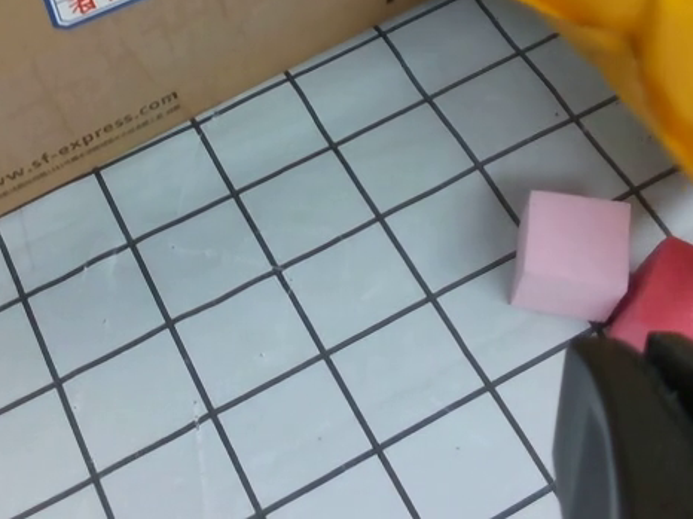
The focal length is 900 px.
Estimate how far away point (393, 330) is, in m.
0.36
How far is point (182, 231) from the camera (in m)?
0.39
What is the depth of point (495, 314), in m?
0.36
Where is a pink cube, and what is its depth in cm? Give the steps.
Pixel: (574, 237)
Opposite edges: (566, 316), (582, 198)
Size in the image = √((582 - 566)² + (316 - 198)²) = 119 px
Physical size ≈ 4.7 cm
Depth = focal length × physical size / size in the image = 900 × 4.7 / 119 = 35.5 cm
